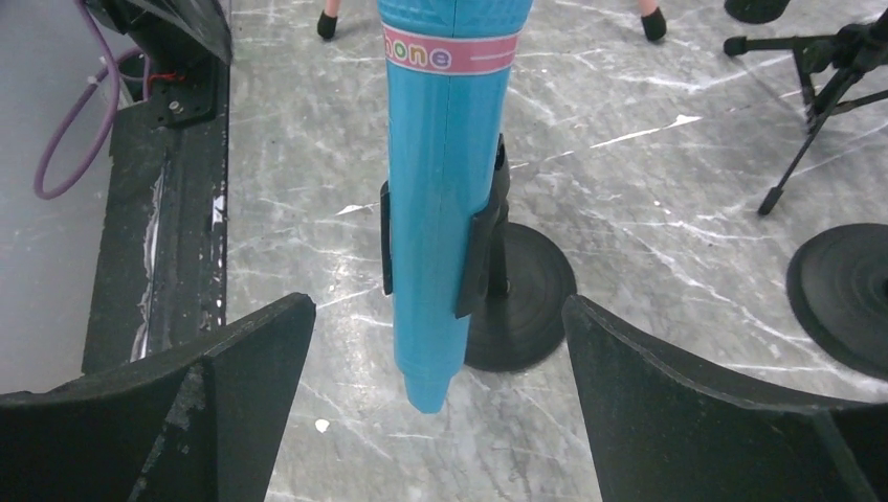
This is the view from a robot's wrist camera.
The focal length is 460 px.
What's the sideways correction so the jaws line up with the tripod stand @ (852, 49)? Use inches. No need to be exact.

right: 11 inches

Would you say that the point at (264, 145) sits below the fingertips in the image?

no

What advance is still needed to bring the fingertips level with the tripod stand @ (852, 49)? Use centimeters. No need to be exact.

22 centimeters

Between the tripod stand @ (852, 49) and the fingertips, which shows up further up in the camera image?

the tripod stand @ (852, 49)

